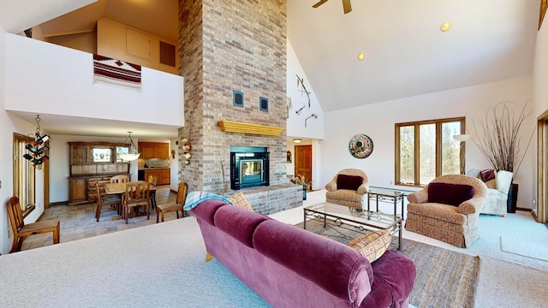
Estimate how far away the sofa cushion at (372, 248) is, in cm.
152.3
